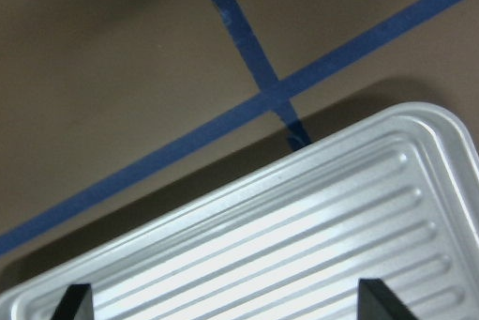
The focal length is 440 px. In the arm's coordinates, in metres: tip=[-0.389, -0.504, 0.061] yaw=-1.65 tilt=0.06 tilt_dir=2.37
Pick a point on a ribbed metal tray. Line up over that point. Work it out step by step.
Ribbed metal tray: pixel (264, 258)
Where the gripper would land: (218, 229)
Offset right in the picture: about 0.023 m
Offset up in the picture: about -0.015 m
Picture right, in the arm's axes = (cos(yaw), sin(yaw)) = (cos(-1.65), sin(-1.65)) = (-0.079, -0.997)
Picture up, in the arm's axes = (-sin(yaw), cos(yaw)) = (0.997, -0.079)
Move = offset right * picture right + offset up * picture up = 0.023 * (-0.079, -0.997) + (-0.015) * (0.997, -0.079) = (-0.017, -0.022) m
Target = tip + move = (-0.389, -0.504) + (-0.017, -0.022) = (-0.406, -0.526) m
Length of the move = sqrt((-0.017)^2 + (-0.022)^2) = 0.028 m
Lined up already (within 0.02 m)? 0.028 >= 0.02, so no
